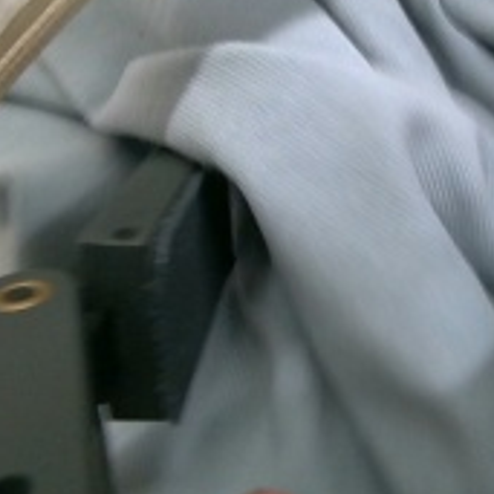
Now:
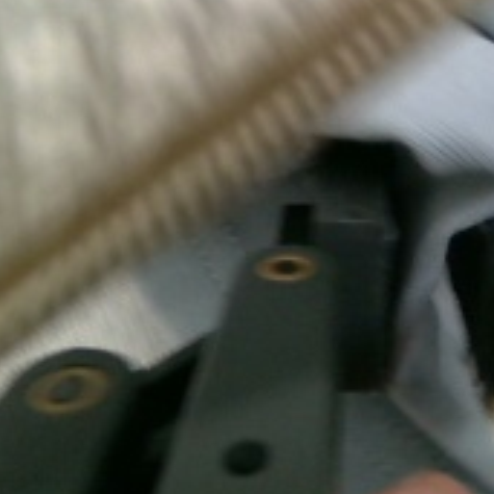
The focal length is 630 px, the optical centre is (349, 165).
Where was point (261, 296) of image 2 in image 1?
on the gripper
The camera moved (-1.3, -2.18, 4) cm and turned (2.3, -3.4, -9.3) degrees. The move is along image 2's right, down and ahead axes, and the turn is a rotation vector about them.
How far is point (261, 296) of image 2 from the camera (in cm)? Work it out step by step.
In image 1: it moves with the camera, so can't triangulate
Depth by eye ≈ 7.2 cm
